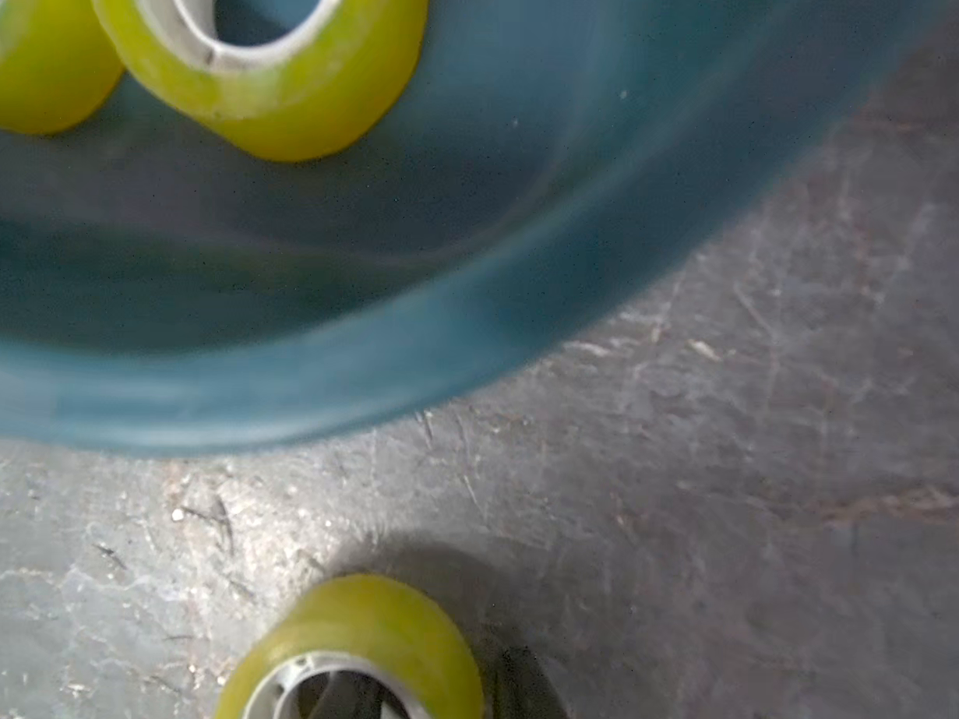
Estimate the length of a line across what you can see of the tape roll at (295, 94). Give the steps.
Actual span: about 4.6 cm
Edges: (120, 54), (417, 54)
Span in pixels = 417 - 120 = 297 px
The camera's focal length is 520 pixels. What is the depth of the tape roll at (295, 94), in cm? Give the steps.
Depth = focal length * actual span / span in pixels = 520 * 4.6 / 297 = 8.1 cm
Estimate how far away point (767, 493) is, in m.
0.089
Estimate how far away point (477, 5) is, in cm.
8.6
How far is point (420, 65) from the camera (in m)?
0.089
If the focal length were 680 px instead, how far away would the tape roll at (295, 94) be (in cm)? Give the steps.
Depth = focal length * actual span / span in pixels = 680 * 4.6 / 297 = 10.5 cm
